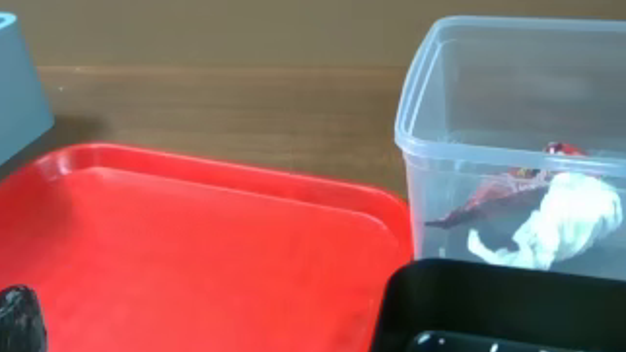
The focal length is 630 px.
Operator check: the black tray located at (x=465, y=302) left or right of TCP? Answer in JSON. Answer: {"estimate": "right"}
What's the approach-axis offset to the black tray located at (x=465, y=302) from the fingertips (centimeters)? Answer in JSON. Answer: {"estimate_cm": 17.4}
